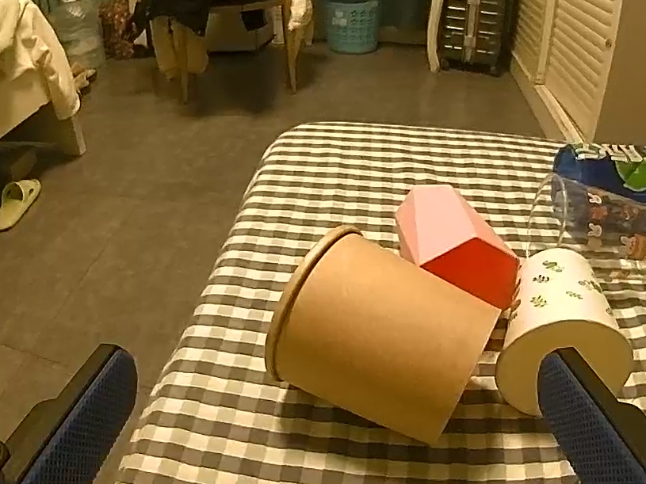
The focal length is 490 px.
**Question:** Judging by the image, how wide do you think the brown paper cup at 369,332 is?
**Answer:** Approximately 0.087 metres.

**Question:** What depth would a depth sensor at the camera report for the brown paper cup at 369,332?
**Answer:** Approximately 0.200 metres.

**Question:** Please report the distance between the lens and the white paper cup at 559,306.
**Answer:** Approximately 0.216 metres.

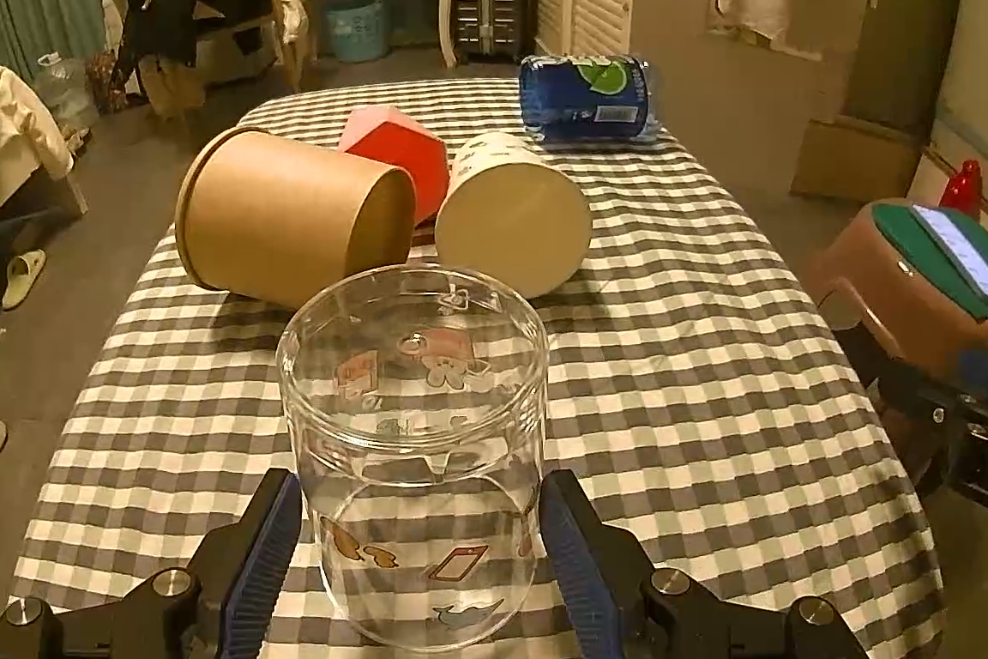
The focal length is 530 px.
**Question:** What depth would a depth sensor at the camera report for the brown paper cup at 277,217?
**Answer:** Approximately 0.207 metres.

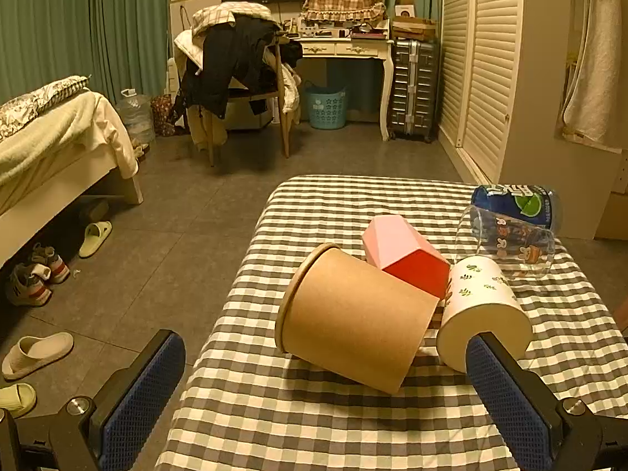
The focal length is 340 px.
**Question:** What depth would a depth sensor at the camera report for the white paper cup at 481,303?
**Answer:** Approximately 0.207 metres.

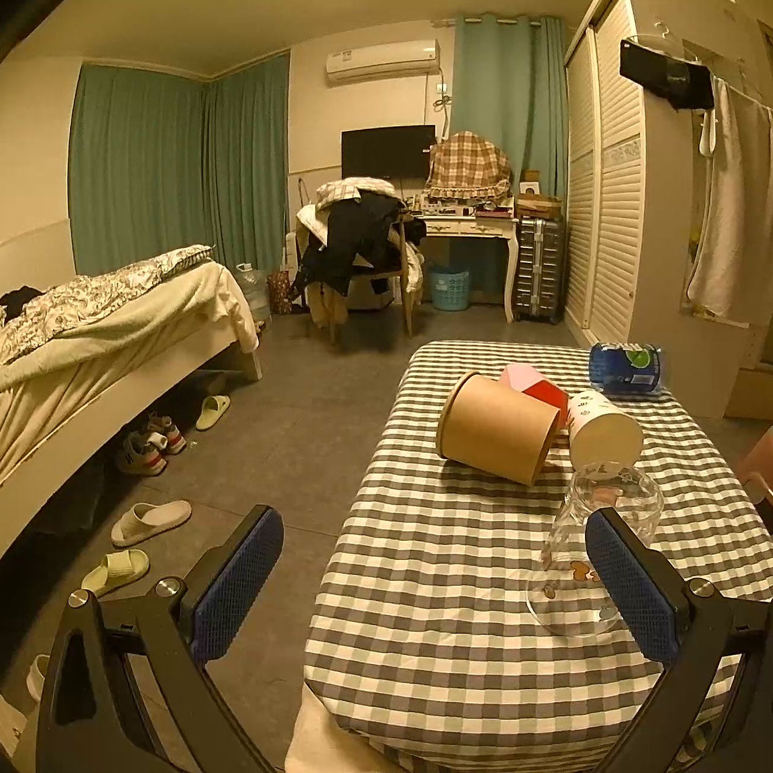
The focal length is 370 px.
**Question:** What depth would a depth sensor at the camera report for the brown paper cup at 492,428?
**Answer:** Approximately 0.294 metres.

